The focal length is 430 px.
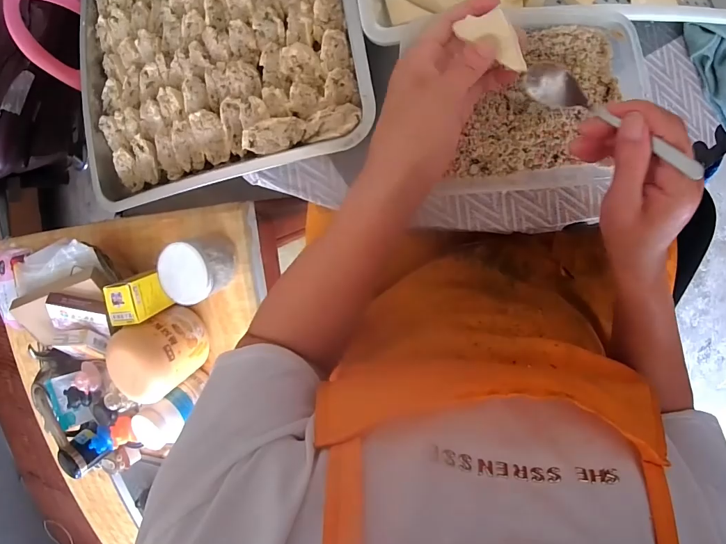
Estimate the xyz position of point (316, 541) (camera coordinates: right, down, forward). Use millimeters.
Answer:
(-25, 122, 165)

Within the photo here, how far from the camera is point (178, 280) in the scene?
520 mm

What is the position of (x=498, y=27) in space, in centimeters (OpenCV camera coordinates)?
(8.3, -15.6, 23.0)

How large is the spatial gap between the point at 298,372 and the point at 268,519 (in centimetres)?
15.7

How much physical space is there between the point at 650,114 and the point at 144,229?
0.668 m

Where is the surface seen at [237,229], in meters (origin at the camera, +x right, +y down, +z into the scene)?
(-0.179, -0.058, 0.592)

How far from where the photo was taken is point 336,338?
1.124ft

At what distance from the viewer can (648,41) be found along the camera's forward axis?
31.7 centimetres

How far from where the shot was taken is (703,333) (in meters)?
0.974

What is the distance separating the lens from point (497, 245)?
457 mm

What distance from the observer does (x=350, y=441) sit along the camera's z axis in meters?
0.218

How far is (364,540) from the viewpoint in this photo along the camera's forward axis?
6.56 inches

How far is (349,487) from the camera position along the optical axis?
0.191 metres

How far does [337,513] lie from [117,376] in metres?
0.465

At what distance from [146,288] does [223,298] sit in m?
0.122

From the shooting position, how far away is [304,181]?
422 millimetres
